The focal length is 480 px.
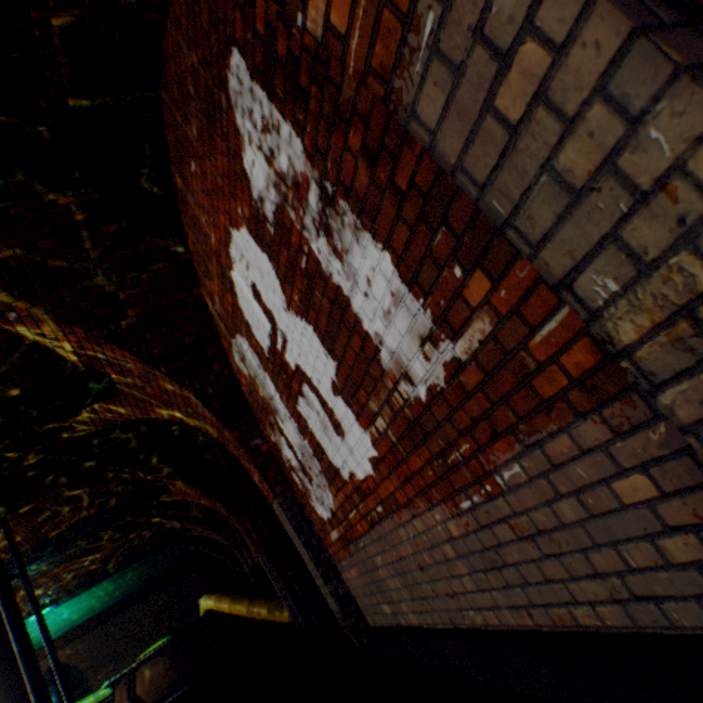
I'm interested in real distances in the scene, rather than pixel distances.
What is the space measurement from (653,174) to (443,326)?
1.02 metres

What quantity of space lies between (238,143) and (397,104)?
5.83 ft

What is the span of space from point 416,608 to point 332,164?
2.92m

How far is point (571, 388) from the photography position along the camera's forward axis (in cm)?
131

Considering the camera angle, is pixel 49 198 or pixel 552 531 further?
pixel 49 198

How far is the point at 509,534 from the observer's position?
1.90 meters

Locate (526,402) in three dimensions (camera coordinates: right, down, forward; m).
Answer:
(0.57, 0.16, 1.49)

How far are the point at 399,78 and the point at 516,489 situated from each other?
1.41m

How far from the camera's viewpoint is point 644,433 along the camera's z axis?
116 centimetres

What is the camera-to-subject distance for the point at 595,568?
1.52m

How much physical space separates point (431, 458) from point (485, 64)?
5.53 feet

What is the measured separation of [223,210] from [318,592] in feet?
24.5

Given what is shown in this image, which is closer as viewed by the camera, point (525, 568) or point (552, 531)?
point (552, 531)

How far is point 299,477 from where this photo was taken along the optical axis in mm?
4755

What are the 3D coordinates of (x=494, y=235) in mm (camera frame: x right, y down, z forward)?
(416, -335, 1337)

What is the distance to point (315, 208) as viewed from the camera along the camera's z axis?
222 centimetres

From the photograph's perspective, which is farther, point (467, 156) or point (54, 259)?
point (54, 259)

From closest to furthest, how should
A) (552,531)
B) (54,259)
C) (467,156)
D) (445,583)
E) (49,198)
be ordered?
(467,156) → (552,531) → (445,583) → (49,198) → (54,259)

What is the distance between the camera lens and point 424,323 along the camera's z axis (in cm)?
182

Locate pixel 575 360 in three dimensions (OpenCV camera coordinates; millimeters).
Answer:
(621, 25, 1256)

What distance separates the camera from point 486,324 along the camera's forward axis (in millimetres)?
1514

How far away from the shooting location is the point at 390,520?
3037 mm

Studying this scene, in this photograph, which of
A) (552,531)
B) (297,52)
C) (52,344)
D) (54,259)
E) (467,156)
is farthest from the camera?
(52,344)
